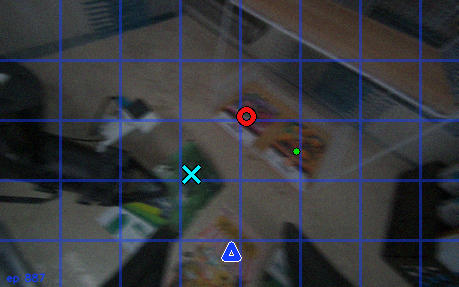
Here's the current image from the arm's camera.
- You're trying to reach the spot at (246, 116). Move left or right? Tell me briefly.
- Right!
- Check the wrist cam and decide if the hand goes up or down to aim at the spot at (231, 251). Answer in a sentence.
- It has to go down to point at the spot at (231, 251).
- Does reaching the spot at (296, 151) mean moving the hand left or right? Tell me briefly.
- Confirmed: right.
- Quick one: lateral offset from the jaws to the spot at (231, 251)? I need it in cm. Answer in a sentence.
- It comes to 0.7 cm right.
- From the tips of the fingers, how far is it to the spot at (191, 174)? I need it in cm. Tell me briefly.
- Approximately 21.4 cm.
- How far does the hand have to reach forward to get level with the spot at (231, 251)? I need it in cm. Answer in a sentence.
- That'd be 11.3 cm.
